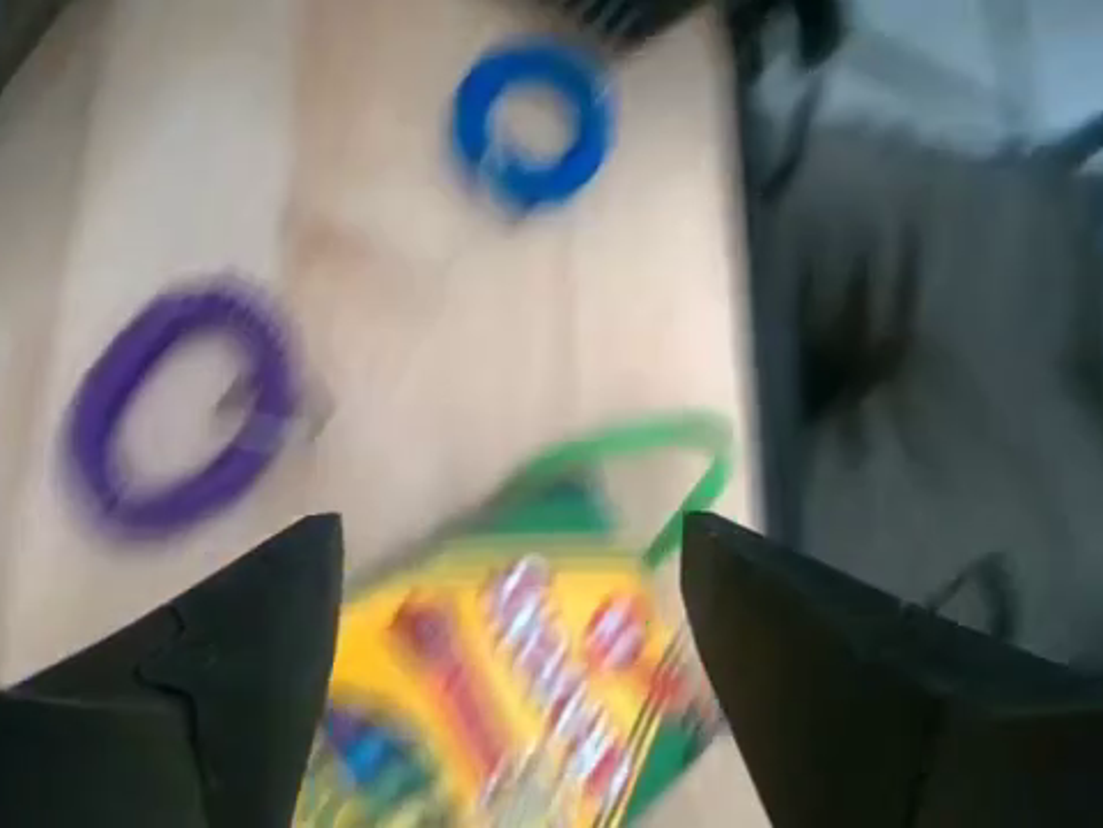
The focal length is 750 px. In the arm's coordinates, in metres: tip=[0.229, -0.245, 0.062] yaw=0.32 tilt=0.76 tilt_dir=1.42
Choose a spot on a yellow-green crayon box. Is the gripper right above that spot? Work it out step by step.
Yellow-green crayon box: at (499, 668)
Spot straight below the gripper: (403, 581)
Offset right in the picture ≈ 0.022 m
Offset up in the picture ≈ -0.017 m
Picture right, in the arm's axes = (cos(yaw), sin(yaw)) = (cos(0.32), sin(0.32)) = (0.949, 0.315)
Picture up, in the arm's axes = (-sin(yaw), cos(yaw)) = (-0.315, 0.949)
Move = offset right · picture right + offset up · picture up = 0.022 · (0.949, 0.315) + (-0.017) · (-0.315, 0.949) = (0.026, -0.009) m
New position = tip + move = (0.229, -0.245) + (0.026, -0.009) = (0.255, -0.254) m
Length of the move = √(0.026² + (-0.009)²) = 0.028 m
Lined up (within 0.02 m)? 0.028 ≥ 0.02, so no
